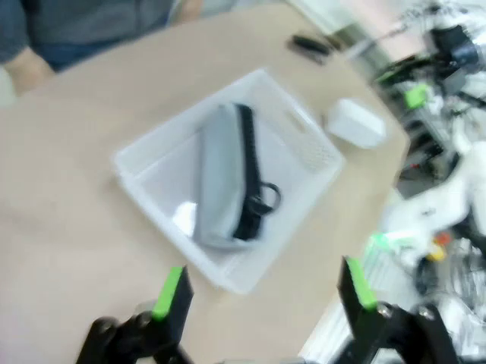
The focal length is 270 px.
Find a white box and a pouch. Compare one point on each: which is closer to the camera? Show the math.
White box: pixel (357, 123), depth: about 54.1 cm
Pouch: pixel (224, 182), depth: about 35.7 cm
Depths: 35.7 < 54.1
Closer to the camera: pouch
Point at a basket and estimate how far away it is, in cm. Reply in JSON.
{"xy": [144, 178], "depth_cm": 36.1}
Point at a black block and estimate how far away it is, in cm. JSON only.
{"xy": [311, 45], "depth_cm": 67.4}
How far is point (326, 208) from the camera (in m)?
0.52
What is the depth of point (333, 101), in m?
0.64
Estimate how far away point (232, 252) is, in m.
0.39
